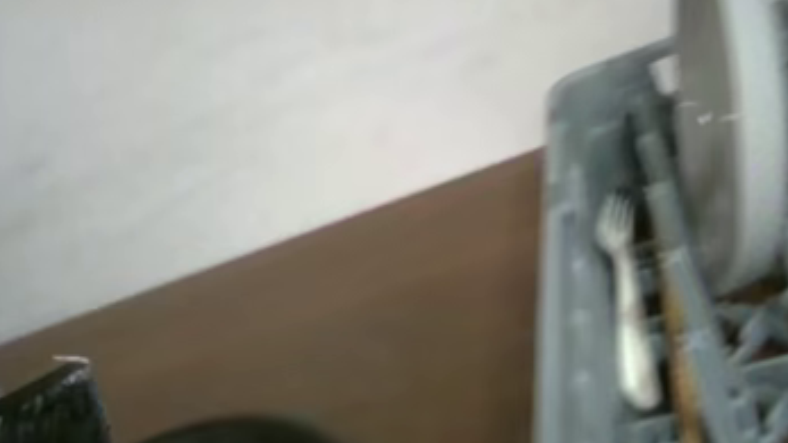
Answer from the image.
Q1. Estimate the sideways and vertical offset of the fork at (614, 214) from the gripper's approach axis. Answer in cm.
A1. right 10.2, down 17.8

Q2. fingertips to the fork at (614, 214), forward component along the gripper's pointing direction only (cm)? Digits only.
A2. 34.7

